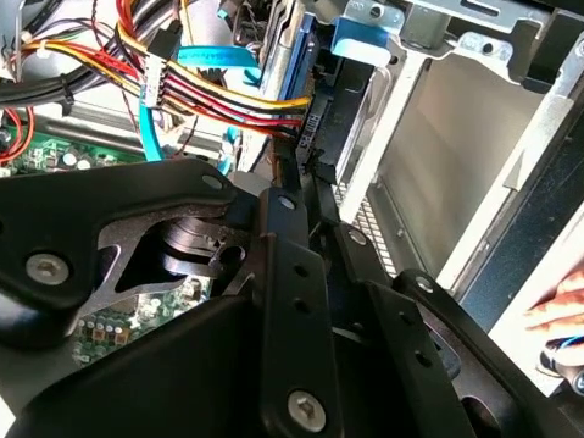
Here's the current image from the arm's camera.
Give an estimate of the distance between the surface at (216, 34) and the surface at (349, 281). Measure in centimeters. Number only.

22.0

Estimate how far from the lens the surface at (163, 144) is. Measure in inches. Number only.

12.1

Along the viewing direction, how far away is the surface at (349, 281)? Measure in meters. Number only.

0.110

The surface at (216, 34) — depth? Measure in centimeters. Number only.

28.3

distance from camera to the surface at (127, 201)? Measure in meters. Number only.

0.090

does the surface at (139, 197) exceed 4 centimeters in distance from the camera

yes

